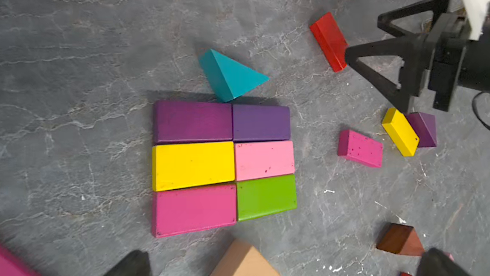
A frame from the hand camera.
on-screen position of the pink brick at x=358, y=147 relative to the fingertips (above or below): above
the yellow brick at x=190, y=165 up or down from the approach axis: down
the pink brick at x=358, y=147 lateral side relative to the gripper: right
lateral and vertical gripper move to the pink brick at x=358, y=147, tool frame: 87 mm right and 104 mm down
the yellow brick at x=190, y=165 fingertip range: 138 mm
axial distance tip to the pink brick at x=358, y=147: 205 mm
